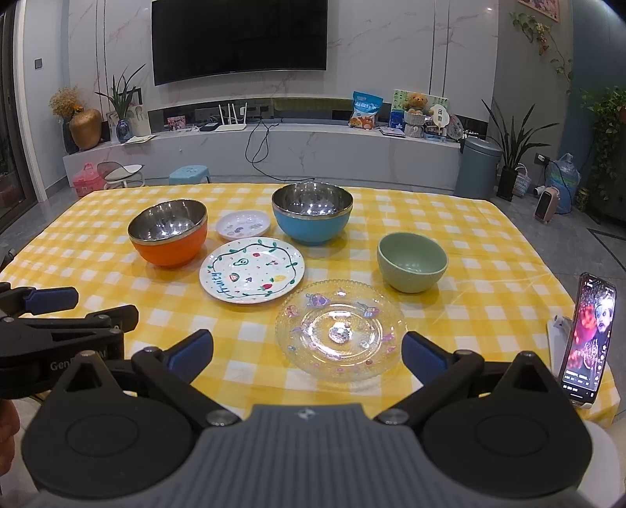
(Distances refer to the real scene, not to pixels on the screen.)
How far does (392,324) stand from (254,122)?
5.748 ft

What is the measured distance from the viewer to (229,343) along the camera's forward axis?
0.991ft

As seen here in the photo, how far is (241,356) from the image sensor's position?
28.9 cm

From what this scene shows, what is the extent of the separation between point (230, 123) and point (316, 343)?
5.888 ft

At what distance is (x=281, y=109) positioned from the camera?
67.36 inches

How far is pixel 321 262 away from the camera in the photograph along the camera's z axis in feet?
1.375

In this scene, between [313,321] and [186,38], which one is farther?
[186,38]

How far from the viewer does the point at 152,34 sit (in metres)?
1.296

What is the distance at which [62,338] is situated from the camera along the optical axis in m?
0.096

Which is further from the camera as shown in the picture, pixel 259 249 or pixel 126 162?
pixel 126 162

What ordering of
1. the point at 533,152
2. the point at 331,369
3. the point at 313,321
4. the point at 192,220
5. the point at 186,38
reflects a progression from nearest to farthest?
1. the point at 331,369
2. the point at 313,321
3. the point at 192,220
4. the point at 186,38
5. the point at 533,152

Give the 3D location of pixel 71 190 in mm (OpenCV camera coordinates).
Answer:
(-1982, -618, 1812)

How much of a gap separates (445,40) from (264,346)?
1993 millimetres

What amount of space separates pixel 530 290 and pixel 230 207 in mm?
558

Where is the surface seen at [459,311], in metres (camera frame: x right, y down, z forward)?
(0.196, 0.061, 0.339)

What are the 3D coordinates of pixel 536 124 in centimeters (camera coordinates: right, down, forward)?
(161.4, -99.0, 142.0)

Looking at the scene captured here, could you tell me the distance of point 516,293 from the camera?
36.3 centimetres

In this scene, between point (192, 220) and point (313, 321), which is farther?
point (192, 220)

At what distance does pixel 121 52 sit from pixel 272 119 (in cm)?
134.3

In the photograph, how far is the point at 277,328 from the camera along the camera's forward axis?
0.319 m

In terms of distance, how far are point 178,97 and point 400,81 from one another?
4.877 feet

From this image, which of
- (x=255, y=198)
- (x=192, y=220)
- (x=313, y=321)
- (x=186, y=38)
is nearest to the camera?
(x=313, y=321)

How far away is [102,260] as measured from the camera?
1.362 ft
